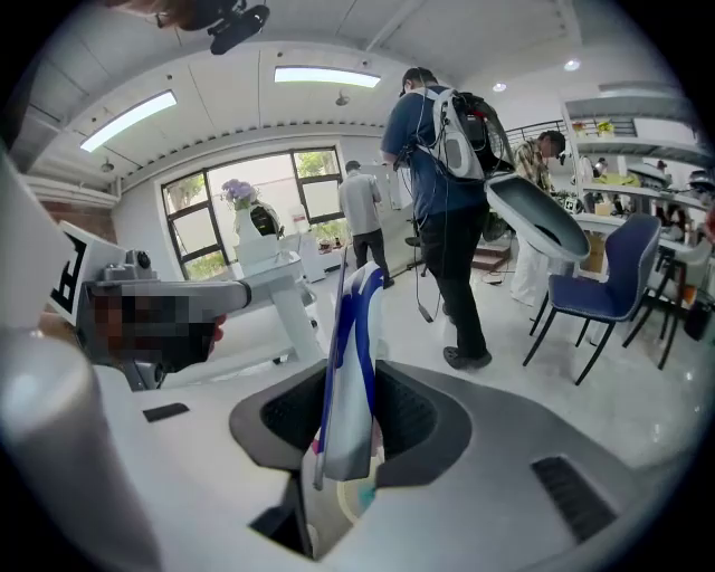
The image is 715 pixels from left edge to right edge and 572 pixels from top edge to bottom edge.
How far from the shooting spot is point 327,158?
10.156ft

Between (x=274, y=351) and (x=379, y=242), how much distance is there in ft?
5.498

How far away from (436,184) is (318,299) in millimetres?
1878

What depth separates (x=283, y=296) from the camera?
1.017ft

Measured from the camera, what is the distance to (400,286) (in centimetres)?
201.2

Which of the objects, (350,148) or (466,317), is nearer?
(466,317)

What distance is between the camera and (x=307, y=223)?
2705mm

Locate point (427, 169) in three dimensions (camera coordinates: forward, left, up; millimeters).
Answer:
(639, -325, 492)

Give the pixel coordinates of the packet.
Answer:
(352, 334)

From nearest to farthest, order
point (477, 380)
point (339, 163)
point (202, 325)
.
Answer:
point (202, 325)
point (477, 380)
point (339, 163)

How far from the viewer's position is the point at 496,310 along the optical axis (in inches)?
45.11

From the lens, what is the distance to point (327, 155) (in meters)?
3.082

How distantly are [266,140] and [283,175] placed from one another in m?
0.742

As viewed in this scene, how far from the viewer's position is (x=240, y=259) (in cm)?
46.9

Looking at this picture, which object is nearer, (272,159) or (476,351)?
(476,351)

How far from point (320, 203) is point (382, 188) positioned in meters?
1.299

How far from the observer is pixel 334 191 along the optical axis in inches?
132.17

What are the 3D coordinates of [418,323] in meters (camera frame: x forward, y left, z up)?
(1.283, -0.515, -0.348)
